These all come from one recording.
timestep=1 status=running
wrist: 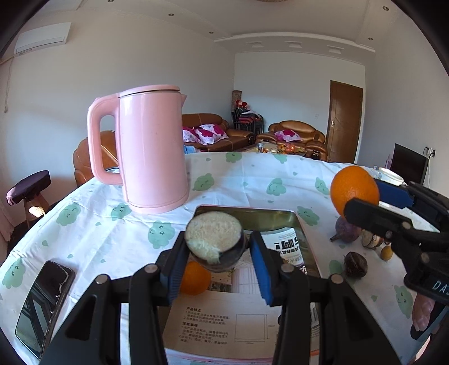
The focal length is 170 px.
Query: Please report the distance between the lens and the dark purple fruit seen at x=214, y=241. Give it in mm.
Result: 96 millimetres
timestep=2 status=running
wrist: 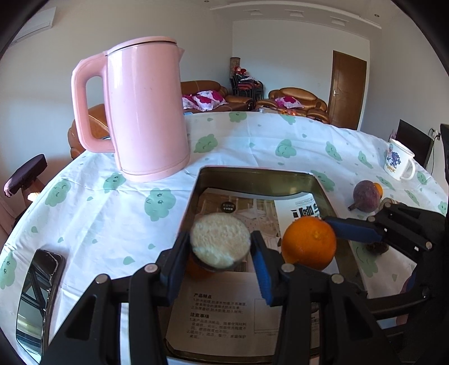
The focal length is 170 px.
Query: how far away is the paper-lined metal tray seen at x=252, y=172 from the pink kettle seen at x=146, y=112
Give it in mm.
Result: 175 millimetres
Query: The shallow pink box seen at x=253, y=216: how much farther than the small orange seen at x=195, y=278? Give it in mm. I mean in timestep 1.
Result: 100 millimetres
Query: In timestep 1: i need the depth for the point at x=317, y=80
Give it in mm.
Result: 3004 millimetres
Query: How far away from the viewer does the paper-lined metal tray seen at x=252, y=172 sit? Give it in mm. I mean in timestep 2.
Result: 209 millimetres
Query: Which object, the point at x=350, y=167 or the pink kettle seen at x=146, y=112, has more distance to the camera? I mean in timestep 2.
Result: the point at x=350, y=167
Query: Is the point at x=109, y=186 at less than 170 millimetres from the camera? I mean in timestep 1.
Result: nope
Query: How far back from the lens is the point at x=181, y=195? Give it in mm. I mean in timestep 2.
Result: 236 millimetres
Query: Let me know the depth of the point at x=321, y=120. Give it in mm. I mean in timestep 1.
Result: 3385 millimetres
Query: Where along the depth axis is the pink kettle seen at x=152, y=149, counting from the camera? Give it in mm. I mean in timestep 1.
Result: 269 millimetres
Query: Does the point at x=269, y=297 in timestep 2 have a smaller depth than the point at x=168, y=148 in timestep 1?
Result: yep
